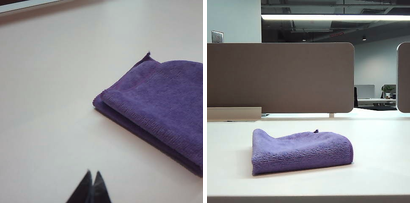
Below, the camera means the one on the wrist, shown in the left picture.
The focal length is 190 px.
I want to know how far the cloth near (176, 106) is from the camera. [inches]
9.3 in

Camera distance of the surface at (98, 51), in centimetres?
38.4 cm

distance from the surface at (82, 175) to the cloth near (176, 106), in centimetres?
13.7 cm

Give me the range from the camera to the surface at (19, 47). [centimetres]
41.8 cm

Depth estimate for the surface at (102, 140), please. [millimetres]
226 mm

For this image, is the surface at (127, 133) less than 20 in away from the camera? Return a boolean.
true

